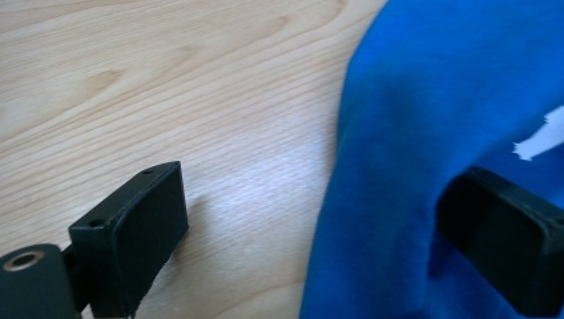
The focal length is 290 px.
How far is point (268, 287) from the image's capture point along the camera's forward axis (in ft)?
0.297

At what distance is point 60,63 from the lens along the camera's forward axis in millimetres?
131

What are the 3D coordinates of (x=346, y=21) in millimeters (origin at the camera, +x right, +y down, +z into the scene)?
(33, -70, 146)

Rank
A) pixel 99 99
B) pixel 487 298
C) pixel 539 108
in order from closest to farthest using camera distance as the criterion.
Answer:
pixel 487 298 → pixel 539 108 → pixel 99 99

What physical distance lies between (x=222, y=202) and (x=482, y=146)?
88 millimetres

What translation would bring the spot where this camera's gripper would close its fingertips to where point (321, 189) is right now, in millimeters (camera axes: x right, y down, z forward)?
(4, 3, -12)

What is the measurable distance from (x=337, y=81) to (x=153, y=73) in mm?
82

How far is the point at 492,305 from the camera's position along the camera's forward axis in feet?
0.256

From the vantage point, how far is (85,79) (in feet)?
0.417

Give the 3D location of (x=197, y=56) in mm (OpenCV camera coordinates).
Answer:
(-39, -48, 134)

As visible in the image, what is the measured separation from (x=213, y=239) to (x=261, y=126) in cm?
4.7

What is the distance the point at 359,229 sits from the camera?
8.7 centimetres

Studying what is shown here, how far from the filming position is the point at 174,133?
115 mm

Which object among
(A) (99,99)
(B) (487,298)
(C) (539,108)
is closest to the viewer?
(B) (487,298)

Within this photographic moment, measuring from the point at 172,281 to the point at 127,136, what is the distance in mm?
60

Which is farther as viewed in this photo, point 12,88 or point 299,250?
point 12,88

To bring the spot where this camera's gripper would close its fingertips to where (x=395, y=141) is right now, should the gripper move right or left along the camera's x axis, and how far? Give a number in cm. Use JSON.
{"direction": "right", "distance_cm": 2.9}

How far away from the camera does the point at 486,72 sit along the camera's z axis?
0.353 ft

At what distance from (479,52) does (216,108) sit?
11.0 centimetres

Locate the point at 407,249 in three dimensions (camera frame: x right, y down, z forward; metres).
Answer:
(0.035, 0.025, 0.081)

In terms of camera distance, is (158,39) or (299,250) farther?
(158,39)

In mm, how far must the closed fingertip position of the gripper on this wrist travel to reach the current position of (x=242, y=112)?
38

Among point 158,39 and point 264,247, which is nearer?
point 264,247

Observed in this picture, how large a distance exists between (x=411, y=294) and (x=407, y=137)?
48 mm

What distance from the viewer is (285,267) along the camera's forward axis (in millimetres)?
93

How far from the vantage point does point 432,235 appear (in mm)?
86

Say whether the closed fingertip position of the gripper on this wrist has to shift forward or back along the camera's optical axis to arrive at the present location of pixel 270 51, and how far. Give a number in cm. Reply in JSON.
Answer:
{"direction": "forward", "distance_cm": 2.2}
